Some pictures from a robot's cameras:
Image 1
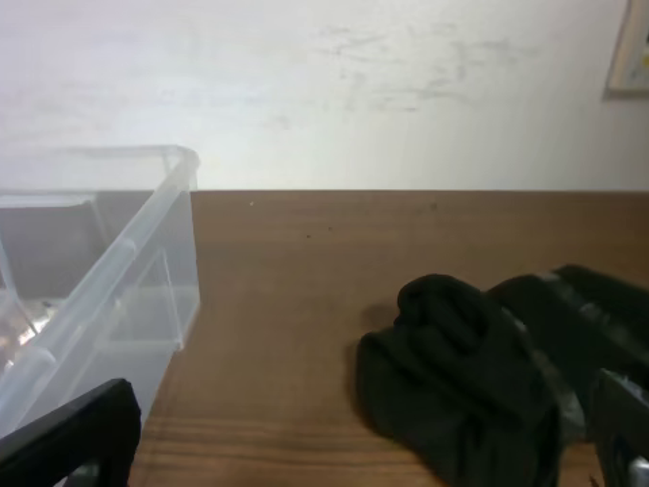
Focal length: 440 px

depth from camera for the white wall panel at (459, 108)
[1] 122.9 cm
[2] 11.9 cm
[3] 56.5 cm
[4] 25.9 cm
3
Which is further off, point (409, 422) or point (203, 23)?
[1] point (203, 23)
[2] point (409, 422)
1
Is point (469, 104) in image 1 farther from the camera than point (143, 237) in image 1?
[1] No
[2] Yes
2
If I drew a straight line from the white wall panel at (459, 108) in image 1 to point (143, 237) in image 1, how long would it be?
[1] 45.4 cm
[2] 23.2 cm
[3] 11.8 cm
1
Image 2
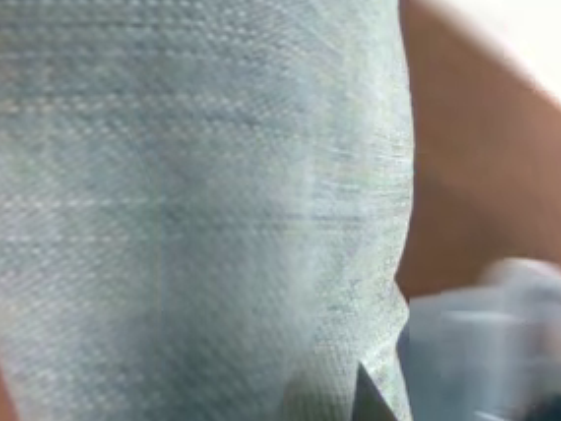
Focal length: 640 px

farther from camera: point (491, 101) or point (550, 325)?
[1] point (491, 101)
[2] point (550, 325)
1
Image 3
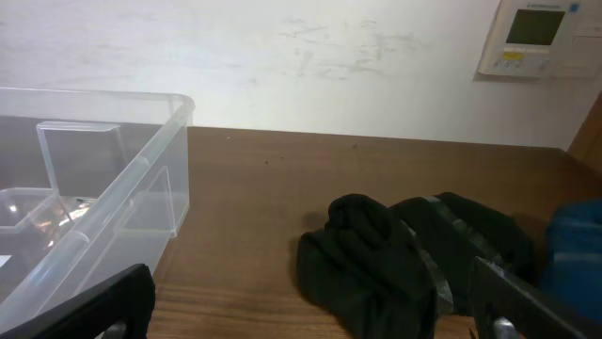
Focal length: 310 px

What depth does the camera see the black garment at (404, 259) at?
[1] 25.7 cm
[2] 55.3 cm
1
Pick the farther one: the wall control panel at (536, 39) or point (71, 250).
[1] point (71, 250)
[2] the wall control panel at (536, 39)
2
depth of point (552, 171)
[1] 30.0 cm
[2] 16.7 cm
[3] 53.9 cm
3
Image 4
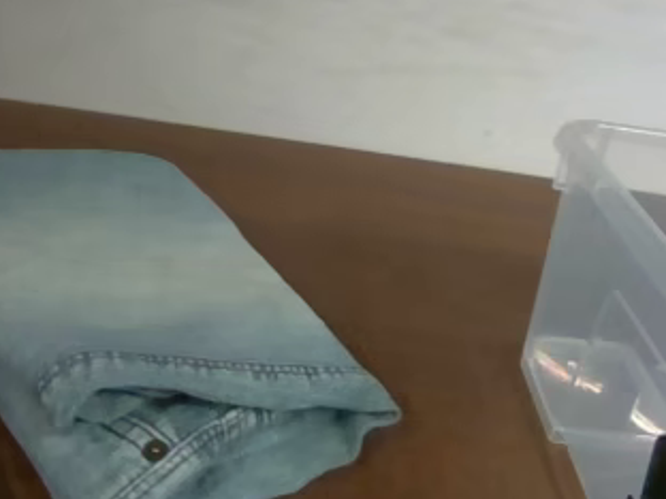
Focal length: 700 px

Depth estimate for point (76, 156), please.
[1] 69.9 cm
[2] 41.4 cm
2
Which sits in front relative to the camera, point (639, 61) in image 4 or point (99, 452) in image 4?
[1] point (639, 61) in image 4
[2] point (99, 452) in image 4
2
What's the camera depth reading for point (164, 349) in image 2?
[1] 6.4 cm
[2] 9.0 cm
1
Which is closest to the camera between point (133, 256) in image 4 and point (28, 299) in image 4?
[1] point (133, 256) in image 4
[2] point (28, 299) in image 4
2
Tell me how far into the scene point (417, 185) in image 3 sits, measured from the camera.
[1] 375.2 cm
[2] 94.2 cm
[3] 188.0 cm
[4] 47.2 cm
4
